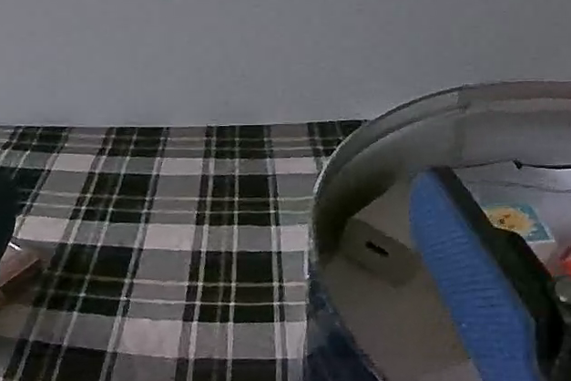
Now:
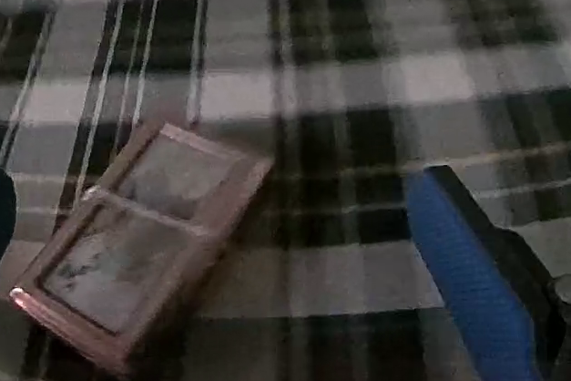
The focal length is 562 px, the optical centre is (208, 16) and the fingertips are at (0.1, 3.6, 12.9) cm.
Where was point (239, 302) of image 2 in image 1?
[0, 327]
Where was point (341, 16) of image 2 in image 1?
[125, 196]
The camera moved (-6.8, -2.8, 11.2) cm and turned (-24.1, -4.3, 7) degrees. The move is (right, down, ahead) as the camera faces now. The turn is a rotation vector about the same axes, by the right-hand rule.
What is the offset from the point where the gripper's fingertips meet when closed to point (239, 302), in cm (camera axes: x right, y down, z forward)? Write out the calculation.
Match in image 1: (0, 327)
Lens distortion: too large to triangulate
Depth ≈ 13.1 cm
Right of the camera ≈ 0.8 cm
Down from the camera ≈ 7.3 cm
From the fingertips = (right, down, depth) − fingertips = (0.8, 7.3, 13.1) − (0.1, 3.6, 12.9) = (0.7, 3.7, 0.2) cm
Is that point where the fingertips would close? no
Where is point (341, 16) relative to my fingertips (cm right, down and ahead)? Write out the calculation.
Match in image 1: (125, 196)
Lens distortion: small
With the camera's turn undone = (125, 196) rotated by (24.1, 4.3, -7) degrees = (178, -41)
Shift in x = 178 − 341 = -163 px
Pixels from centre = 178 − 208 = -30 px
Depth = (focal length × move right − pixels from centre × move ahead) / shift = (562 × (-6.8) − (-30) × 11.2) / (-163) = (-3821.6 − (-336)) / (-163) = -3485.6 / (-163) = 21.4 cm
Right of the camera ≈ 5.2 cm
Down from the camera ≈ 0.0 cm
From the fingertips = (right, down, depth) − fingertips = (5.2, 0.0, 21.4) − (0.1, 3.6, 12.9) = (5.1, -3.6, 8.5) cm
Is that point where the fingertips would close? no
